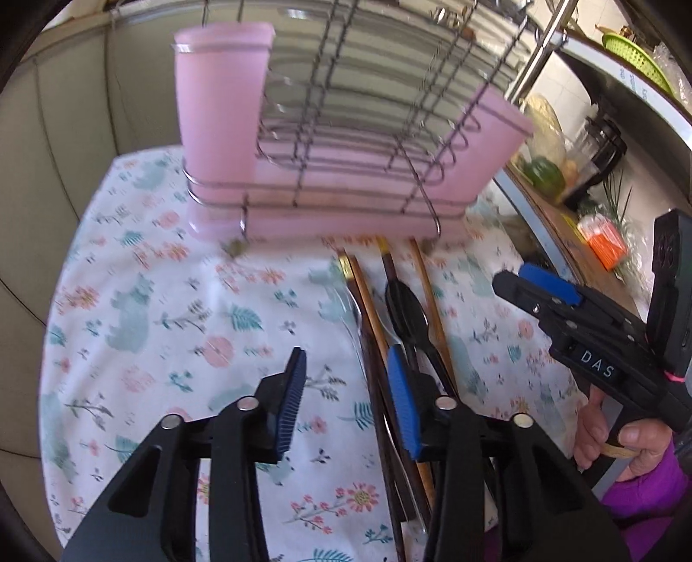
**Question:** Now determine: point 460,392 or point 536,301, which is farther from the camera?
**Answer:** point 460,392

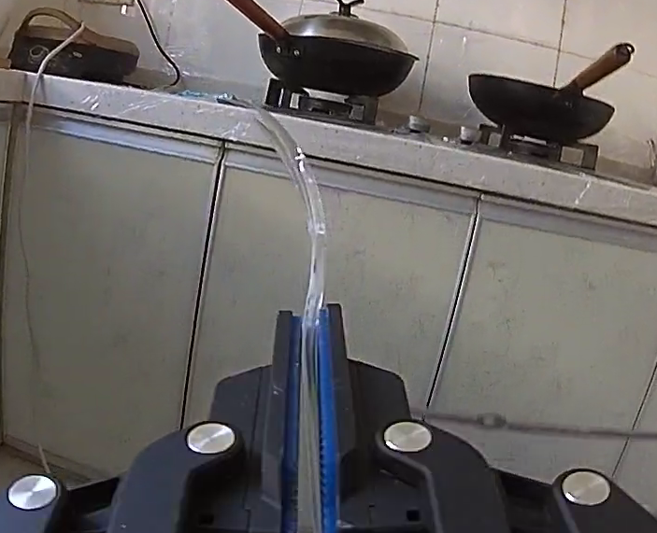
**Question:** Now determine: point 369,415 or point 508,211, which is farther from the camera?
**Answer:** point 508,211

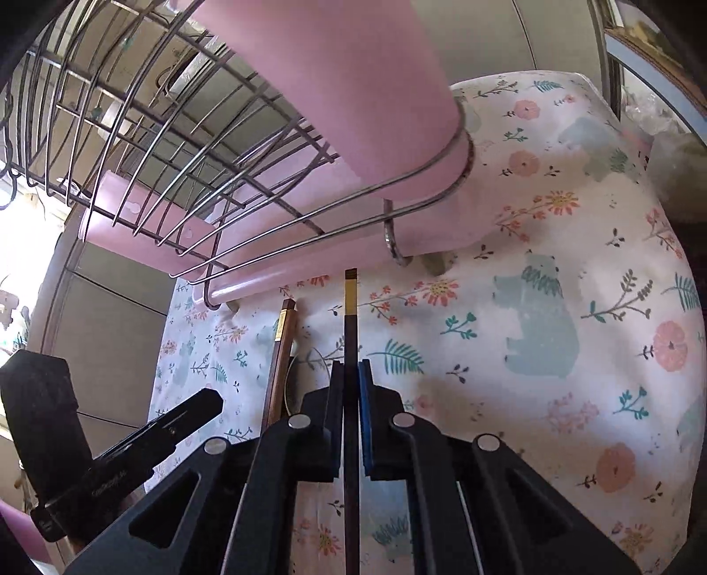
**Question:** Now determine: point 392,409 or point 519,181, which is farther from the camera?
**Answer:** point 519,181

